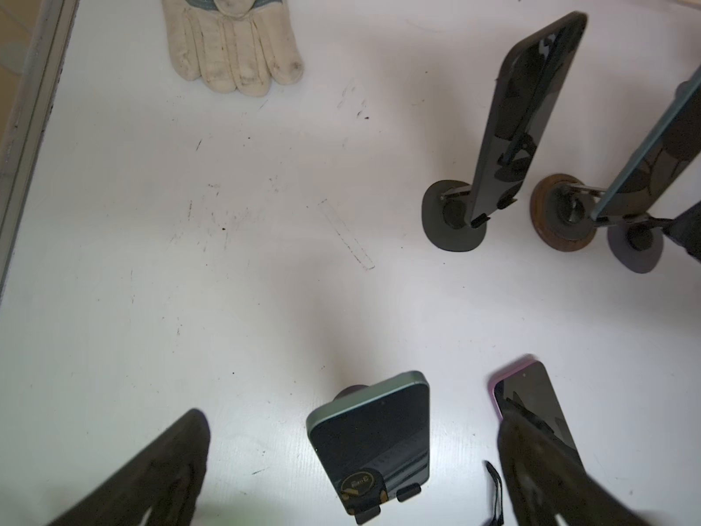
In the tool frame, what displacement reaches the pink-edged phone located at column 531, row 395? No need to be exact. right by 20 centimeters, down by 18 centimeters, forward by 16 centimeters
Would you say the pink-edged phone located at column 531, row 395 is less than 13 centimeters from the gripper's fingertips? nope
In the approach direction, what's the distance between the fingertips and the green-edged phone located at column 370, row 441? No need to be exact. 5 centimeters
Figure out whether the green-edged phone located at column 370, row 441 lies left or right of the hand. right
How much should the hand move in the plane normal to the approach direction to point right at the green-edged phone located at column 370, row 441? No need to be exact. right by 1 centimeter and down by 8 centimeters
